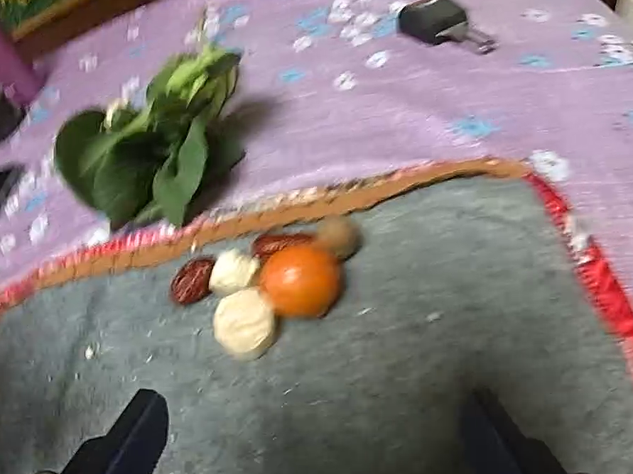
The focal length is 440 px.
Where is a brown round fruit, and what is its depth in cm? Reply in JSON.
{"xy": [192, 279], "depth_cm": 21.6}
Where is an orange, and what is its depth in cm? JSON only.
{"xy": [299, 279], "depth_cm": 18.5}
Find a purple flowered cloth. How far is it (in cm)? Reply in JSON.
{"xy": [338, 97], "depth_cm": 29.5}
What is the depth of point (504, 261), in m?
0.193
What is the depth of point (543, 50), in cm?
27.7
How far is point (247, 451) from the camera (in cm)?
18.0
